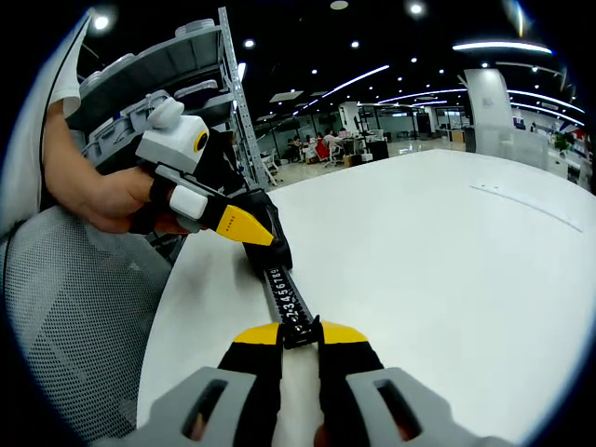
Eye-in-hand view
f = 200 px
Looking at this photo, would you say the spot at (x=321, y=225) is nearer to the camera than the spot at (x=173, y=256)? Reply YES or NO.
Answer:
YES
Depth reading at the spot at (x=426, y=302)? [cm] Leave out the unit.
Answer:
12.4
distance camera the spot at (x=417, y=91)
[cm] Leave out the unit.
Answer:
447.0
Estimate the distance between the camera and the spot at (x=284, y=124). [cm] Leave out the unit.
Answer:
552.7
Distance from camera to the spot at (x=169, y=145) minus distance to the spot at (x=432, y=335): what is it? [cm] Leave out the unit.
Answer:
3.4
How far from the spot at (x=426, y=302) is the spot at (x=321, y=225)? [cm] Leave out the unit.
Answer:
19.6
